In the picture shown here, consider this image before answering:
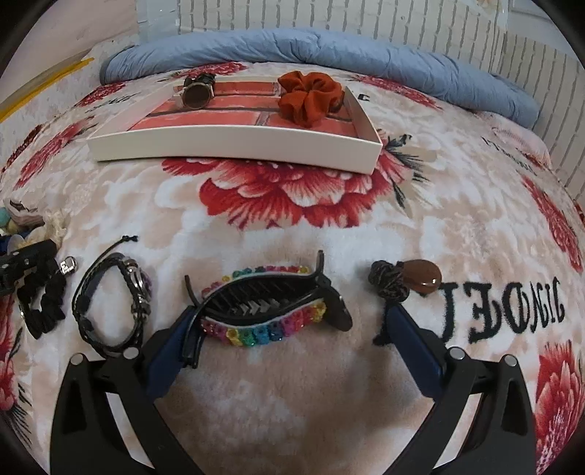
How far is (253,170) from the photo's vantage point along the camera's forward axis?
7.50 inches

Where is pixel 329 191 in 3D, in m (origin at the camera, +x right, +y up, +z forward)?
(0.030, 0.040, 0.182)

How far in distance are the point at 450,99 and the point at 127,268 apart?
961 mm

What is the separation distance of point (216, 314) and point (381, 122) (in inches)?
13.51

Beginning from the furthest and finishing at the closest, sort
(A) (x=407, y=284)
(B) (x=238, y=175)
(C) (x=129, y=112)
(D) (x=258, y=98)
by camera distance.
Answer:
(D) (x=258, y=98)
(C) (x=129, y=112)
(B) (x=238, y=175)
(A) (x=407, y=284)

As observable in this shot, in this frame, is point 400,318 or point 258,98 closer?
point 400,318

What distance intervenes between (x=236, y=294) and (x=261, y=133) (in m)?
0.133

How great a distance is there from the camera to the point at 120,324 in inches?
3.77

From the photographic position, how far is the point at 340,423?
7.7 cm

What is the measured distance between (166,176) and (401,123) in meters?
0.352

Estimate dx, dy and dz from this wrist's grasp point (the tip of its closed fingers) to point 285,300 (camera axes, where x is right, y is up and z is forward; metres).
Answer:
(-0.005, 0.008, -0.025)

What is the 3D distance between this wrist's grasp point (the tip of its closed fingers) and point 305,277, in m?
0.029

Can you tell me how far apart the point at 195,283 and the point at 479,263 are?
0.217 metres

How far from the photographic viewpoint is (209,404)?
79mm

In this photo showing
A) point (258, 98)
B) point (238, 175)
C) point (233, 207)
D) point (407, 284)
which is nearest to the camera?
point (407, 284)

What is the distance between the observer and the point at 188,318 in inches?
3.62

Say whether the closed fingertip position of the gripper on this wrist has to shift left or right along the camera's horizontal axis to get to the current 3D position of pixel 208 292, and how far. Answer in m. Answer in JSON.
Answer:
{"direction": "left", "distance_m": 0.043}

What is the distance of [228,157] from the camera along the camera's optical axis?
19.3cm

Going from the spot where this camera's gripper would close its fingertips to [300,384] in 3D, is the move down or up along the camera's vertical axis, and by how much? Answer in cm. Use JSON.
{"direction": "down", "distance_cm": 3.1}

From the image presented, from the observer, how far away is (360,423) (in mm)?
76

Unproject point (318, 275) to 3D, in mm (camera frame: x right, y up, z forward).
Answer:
(12, -18, 109)

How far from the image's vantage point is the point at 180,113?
0.264 m

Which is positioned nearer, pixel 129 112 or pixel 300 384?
pixel 300 384

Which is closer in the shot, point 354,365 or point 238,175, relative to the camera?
point 354,365

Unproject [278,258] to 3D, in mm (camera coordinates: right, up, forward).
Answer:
(-9, -11, 137)

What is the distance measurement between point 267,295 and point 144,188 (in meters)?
0.157

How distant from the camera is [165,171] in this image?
0.184m
